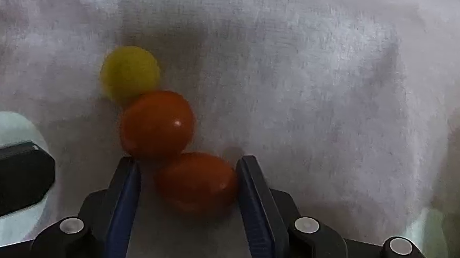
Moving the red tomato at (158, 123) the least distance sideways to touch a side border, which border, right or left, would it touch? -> left
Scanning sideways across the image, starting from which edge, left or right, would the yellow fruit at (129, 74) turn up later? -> right
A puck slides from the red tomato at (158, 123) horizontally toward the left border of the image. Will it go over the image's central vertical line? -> no
